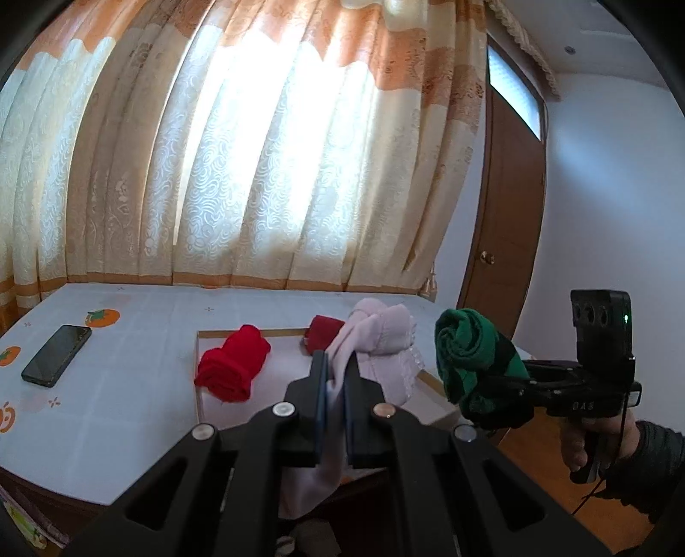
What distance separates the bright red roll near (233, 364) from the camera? Relative to the camera, the bright red roll near (233, 364) sits at a depth of 9.9 inches.
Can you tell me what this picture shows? Hand-held grippers are handling rolled and loose cloths at a covered table in front of a curtained window.
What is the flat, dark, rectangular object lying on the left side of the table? It is a smartphone.
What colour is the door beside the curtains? Brown
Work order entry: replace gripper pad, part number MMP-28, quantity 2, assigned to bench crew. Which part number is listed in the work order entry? MMP-28
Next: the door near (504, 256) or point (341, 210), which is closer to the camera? Of the door near (504, 256) and point (341, 210), nearest the camera position is point (341, 210).
